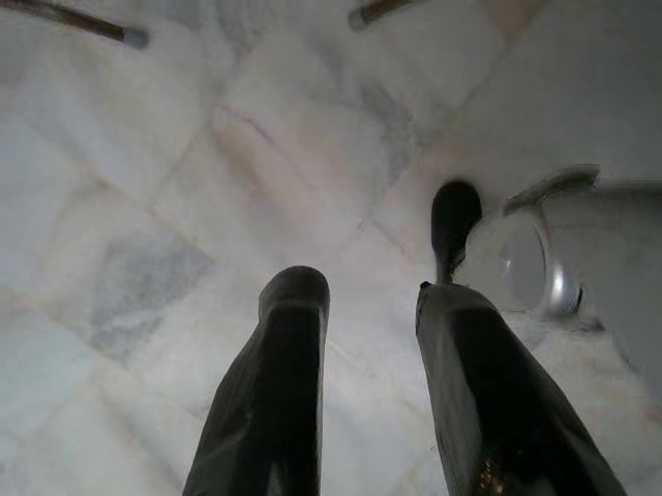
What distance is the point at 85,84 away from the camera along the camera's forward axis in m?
0.642

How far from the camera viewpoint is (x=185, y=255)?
2.199ft

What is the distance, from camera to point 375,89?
0.609 metres

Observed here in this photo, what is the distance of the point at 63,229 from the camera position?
67.6 centimetres

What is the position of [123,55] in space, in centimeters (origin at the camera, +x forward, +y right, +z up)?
(63.1, -31.9, 28.6)

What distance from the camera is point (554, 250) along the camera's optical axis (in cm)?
21.9

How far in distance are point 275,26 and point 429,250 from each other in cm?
39.8

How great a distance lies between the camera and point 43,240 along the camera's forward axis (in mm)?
680

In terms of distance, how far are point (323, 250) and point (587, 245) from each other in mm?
473

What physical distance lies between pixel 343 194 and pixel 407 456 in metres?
0.437

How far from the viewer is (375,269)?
2.120 feet

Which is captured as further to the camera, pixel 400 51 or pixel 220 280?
pixel 220 280

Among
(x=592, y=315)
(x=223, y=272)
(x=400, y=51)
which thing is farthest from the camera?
(x=223, y=272)

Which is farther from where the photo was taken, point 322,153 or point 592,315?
point 322,153

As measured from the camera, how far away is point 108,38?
2.065 ft

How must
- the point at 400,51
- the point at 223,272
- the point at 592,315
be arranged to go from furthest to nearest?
the point at 223,272 > the point at 400,51 > the point at 592,315

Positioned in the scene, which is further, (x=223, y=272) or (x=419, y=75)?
(x=223, y=272)

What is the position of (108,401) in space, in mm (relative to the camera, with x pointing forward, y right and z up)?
(715, -388, -267)

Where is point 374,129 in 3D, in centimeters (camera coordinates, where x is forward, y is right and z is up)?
(61.8, 5.8, 16.9)

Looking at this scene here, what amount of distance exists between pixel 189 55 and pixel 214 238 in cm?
27.6

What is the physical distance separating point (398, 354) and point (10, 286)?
0.649 meters

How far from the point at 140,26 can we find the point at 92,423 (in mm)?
658

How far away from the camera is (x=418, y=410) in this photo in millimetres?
672
